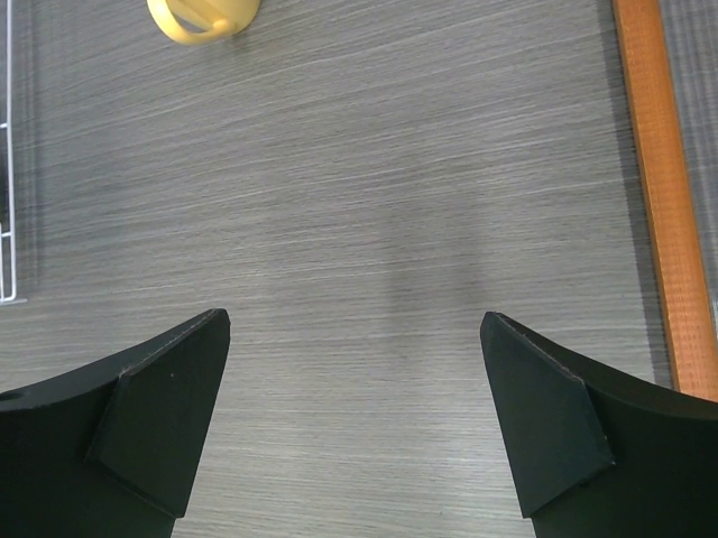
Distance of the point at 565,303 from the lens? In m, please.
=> 0.271
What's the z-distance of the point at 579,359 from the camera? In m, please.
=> 0.100
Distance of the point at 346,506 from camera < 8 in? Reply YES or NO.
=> NO
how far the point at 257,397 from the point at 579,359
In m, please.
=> 0.284
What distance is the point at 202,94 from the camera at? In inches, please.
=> 14.8
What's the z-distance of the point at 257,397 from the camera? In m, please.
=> 0.340
